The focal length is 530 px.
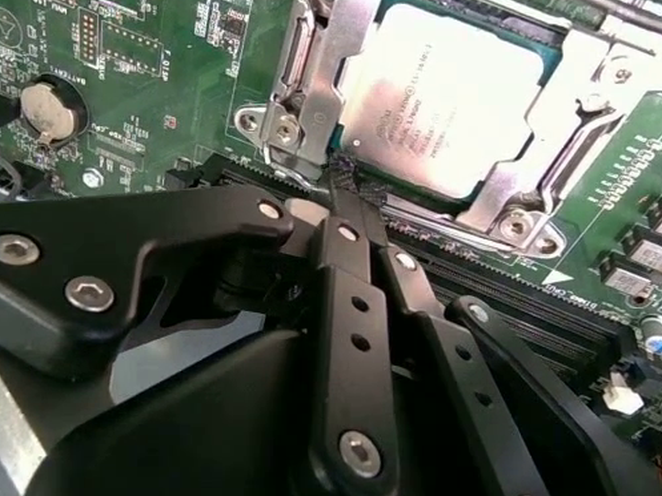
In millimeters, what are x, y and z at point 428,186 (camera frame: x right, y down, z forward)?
(26, -17, 145)

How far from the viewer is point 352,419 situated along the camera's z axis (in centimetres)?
6.9

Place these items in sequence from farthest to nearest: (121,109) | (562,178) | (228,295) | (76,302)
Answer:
1. (121,109)
2. (562,178)
3. (228,295)
4. (76,302)

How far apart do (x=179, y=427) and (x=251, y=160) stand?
112mm

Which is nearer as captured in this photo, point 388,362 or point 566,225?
point 388,362

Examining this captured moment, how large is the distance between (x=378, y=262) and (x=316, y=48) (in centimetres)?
5.6

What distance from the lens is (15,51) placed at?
0.535 feet

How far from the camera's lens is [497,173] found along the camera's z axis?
0.138 metres

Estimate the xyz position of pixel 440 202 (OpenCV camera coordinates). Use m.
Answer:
(0.031, -0.013, 0.152)

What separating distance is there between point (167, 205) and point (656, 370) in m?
0.150

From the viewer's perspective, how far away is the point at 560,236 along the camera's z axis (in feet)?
0.498

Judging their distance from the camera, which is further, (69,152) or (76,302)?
(69,152)

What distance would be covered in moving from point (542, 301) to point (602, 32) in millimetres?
80

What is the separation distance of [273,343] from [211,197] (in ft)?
0.117

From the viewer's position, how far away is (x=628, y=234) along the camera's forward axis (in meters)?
0.146

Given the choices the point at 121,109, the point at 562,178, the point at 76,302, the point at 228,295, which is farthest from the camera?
the point at 121,109

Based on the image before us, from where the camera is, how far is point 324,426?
0.066 meters

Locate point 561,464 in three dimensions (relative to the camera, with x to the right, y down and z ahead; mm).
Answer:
(40, 38, 94)

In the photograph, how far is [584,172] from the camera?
13.8 centimetres

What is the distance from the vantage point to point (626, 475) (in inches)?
3.48

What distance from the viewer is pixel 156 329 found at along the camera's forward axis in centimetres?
9.9

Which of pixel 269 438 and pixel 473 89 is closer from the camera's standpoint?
pixel 269 438

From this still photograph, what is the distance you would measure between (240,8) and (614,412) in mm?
160
